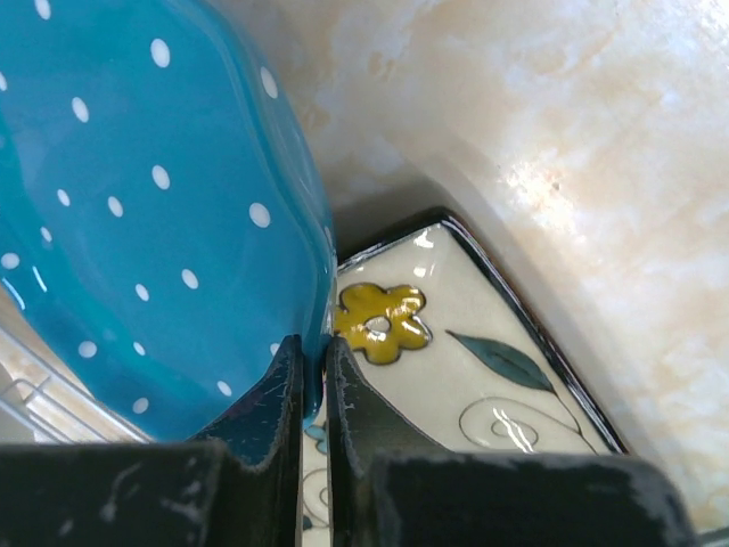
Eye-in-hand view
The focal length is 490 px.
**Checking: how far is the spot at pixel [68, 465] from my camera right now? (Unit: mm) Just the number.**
31

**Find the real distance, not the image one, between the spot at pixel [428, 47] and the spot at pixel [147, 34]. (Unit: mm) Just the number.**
85

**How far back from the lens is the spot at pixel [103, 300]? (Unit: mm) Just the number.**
217

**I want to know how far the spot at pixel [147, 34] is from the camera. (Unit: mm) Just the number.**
141

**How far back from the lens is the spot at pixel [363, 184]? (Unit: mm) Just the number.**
182

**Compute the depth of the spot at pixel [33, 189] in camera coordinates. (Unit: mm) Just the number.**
203

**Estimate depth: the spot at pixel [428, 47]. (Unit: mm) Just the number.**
153

